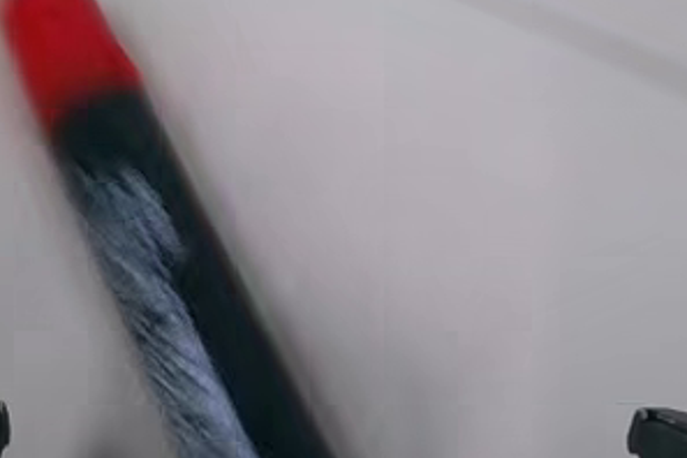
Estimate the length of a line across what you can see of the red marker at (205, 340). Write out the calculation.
True size ~ 1.7 cm
Opposite edges: (143, 372), (257, 315)
Size in the image = sqrt((257 - 143)**2 + (372 - 315)**2) = 127 px
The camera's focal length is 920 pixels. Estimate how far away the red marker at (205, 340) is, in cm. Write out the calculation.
Depth = focal length * true size / size in the image = 920 * 1.7 / 127 = 12.3 cm
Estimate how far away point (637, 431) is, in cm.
10.2
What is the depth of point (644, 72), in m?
0.179
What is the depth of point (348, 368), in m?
0.137
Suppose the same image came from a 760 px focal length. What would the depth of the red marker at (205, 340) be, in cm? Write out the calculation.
Depth = focal length * true size / size in the image = 760 * 1.7 / 127 = 10.2 cm
